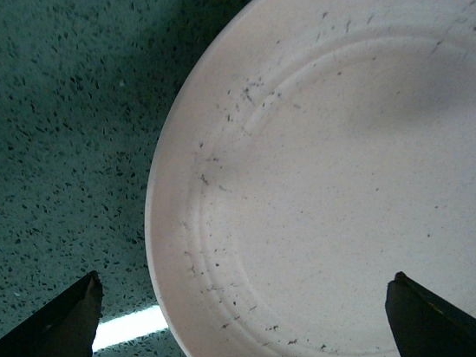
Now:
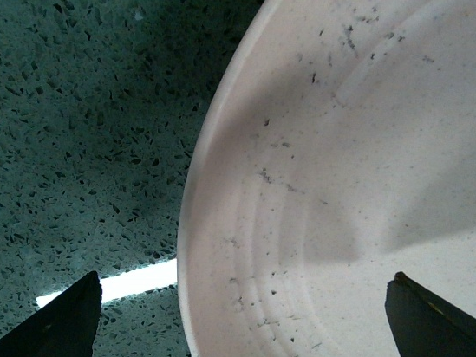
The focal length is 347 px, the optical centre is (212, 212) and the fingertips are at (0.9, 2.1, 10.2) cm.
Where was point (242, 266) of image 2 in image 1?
[193, 243]
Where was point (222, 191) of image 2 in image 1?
[174, 188]
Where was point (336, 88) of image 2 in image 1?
[244, 124]
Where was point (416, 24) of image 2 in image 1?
[286, 87]
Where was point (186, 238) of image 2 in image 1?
[151, 214]
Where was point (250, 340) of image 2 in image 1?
[201, 301]
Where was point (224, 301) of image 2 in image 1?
[180, 268]
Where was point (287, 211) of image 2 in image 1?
[221, 205]
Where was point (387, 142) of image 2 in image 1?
[280, 156]
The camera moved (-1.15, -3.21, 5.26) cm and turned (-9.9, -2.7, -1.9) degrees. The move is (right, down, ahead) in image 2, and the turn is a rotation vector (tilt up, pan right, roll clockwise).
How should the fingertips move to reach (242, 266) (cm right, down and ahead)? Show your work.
In image 1: (193, 243)
Lens distortion: small
Corrected for the turn = (193, 243) rotated by (9.9, 2.7, 1.9) degrees = (209, 183)
Shift in y = 183 − 266 = -83 px
Pixels from centre = 183 − 212 = -29 px
Depth = (focal length × move down − pixels from centre × move ahead) ÷ shift = (347 × (-3.21) − (-29) × 5.26) ÷ (-83) = (-1113.87 − (-152.54)) ÷ (-83) = -961.33 ÷ (-83) = 11.6 cm
Right of the camera = (x − centre x) × depth ÷ focal length = (242 − 212) × 11.6 ÷ 347 = 1.0 cm
Down from the camera = (y − centre y) × depth ÷ focal length = (266 − 212) × 11.6 ÷ 347 = 1.8 cm
Offset = (right, down, depth) − fingertips = (1.0, 1.8, 11.6) − (0.9, 2.1, 10.2) = (0.1, -0.3, 1.4) cm
If I closed now, would that point be between the fingertips? maybe
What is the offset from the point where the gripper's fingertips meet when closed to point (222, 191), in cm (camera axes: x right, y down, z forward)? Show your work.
In image 1: (174, 188)
Lens distortion: small
Corrected for the turn = (174, 188) rotated by (9.9, 2.7, 1.9) degrees = (192, 126)
Shift in y = 126 − 191 = -65 px
Pixels from centre = 126 − 212 = -86 px
Depth = (focal length × move down − pixels from centre × move ahead) ÷ shift = (347 × (-3.21) − (-86) × 5.26) ÷ (-65) = (-1113.87 − (-452.36)) ÷ (-65) = -661.51 ÷ (-65) = 10.2 cm
Right of the camera = (x − centre x) × depth ÷ focal length = (222 − 212) × 10.2 ÷ 347 = 0.3 cm
Down from the camera = (y − centre y) × depth ÷ focal length = (191 − 212) × 10.2 ÷ 347 = -0.6 cm
Offset = (right, down, depth) − fingertips = (0.3, -0.6, 10.2) − (0.9, 2.1, 10.2) = (-0.6, -2.7, 0.0) cm
If I closed now, would that point be between the fingertips? no
